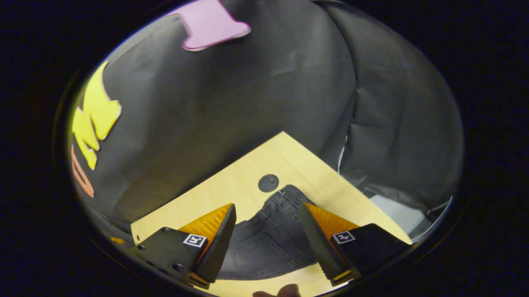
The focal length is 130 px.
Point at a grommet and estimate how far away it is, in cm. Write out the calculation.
Position in the image: (268, 182)
Endpoints: (258, 188), (278, 178)
Span in the image = sqrt((278 - 258)^2 + (188 - 178)^2) = 22 px
Real span: about 5.7 cm
Distance from the camera = focal length * real span / span in the image = 130 * 5.7 / 22 = 33.7 cm
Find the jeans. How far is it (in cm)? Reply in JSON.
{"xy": [268, 243], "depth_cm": 20.7}
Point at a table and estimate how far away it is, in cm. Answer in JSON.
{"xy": [231, 185], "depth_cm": 36.4}
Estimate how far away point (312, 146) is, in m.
0.522
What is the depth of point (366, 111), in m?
0.463
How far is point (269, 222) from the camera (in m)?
0.245
